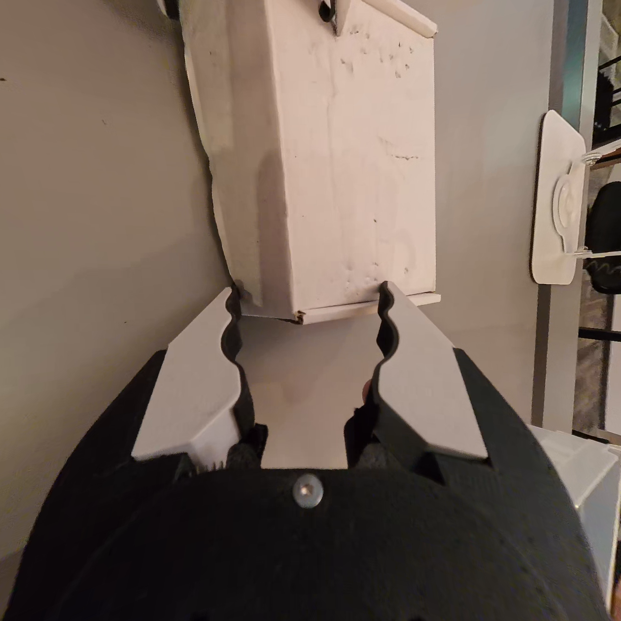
> Is the spot at (x=415, y=397) more distant from the camera than 5 inches? Answer yes or no.
no
> I want to know how far the spot at (x=415, y=397) is from the spot at (x=184, y=183). Report lengths in inches. Roughly is fine.
6
> From the camera, how far is the spot at (x=68, y=101) (inches)? Roughly is fine.
4
> Would you say the spot at (x=22, y=204) sits under 8 inches away from the camera? Answer yes or no.
yes
> depth of the spot at (x=560, y=295)
Report lengths in inches. Roughly is fine.
16
